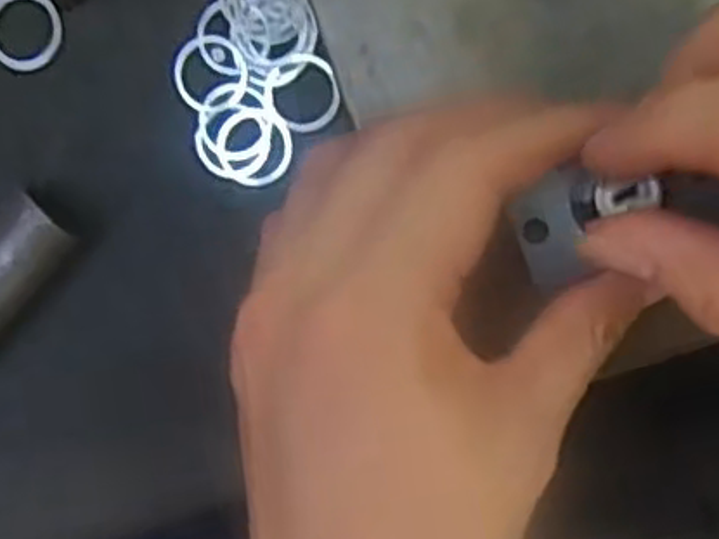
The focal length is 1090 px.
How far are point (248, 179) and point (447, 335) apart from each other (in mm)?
126

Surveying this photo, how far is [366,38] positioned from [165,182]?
78mm

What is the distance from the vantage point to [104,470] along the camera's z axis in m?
0.359

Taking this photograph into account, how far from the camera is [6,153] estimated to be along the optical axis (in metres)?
0.346

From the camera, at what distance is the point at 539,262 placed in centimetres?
27.5

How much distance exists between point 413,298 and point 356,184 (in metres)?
0.041

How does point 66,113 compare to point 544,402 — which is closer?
point 544,402

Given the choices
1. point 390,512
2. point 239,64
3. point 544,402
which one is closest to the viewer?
point 390,512

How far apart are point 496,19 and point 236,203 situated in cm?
9.6

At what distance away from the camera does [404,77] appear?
1.042 ft

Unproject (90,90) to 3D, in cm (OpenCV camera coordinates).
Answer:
(-8.6, -5.7, 34.4)

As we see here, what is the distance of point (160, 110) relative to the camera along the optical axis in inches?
13.45

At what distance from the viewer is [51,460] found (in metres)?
0.360

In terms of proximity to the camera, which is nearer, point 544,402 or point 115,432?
point 544,402

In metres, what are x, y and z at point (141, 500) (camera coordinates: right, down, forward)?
(-0.073, 0.077, 0.358)

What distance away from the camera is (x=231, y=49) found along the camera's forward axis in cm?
33.9

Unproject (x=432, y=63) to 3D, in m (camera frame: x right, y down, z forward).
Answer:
(0.021, -0.059, 0.316)

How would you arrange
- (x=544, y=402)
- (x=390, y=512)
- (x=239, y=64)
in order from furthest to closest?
(x=239, y=64) > (x=544, y=402) > (x=390, y=512)

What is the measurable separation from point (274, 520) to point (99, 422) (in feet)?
0.409

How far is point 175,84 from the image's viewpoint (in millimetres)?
342

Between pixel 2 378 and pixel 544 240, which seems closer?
pixel 544 240

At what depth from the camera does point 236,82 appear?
341 mm

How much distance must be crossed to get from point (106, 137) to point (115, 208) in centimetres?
2.3
